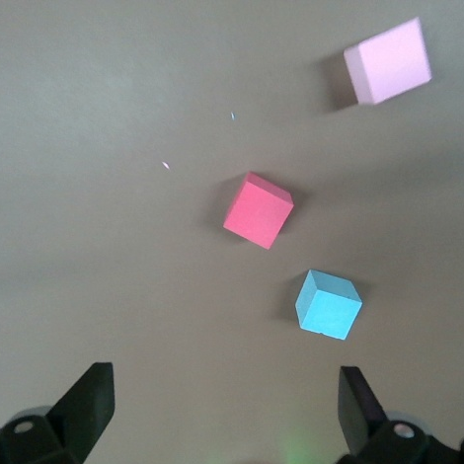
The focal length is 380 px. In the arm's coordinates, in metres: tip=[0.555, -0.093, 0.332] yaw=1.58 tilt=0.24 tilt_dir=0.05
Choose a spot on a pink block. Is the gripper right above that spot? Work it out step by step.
Pink block: pixel (387, 64)
Going straight down, the gripper lands at: (238, 216)
Error right in the image ≈ 0.152 m
Error up in the image ≈ 0.153 m
Image right, in the arm's axes = (cos(yaw), sin(yaw)) = (cos(1.58), sin(1.58)) = (-0.009, 1.000)
Image up, in the arm's axes = (-sin(yaw), cos(yaw)) = (-1.000, -0.009)
Move = error right × image right + error up × image up = 0.152 × (-0.009, 1.000) + 0.153 × (-1.000, -0.009) = (-0.154, 0.151) m
New position = tip + move = (0.555, -0.093) + (-0.154, 0.151) = (0.401, 0.058) m
Distance to move = √((-0.154)² + 0.151²) = 0.216 m
Lined up (within 0.02 m)? 0.216 ≥ 0.02, so no
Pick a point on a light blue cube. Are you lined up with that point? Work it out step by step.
Light blue cube: pixel (328, 303)
Going straight down, the gripper lands at: (238, 216)
Error right in the image ≈ 0.109 m
Error up in the image ≈ -0.119 m
Image right, in the arm's axes = (cos(yaw), sin(yaw)) = (cos(1.58), sin(1.58)) = (-0.009, 1.000)
Image up, in the arm's axes = (-sin(yaw), cos(yaw)) = (-1.000, -0.009)
Move = error right × image right + error up × image up = 0.109 × (-0.009, 1.000) + (-0.119) × (-1.000, -0.009) = (0.118, 0.110) m
New position = tip + move = (0.555, -0.093) + (0.118, 0.110) = (0.673, 0.017) m
Distance to move = √(0.118² + 0.110²) = 0.161 m
Lined up (within 0.02 m)? 0.161 ≥ 0.02, so no
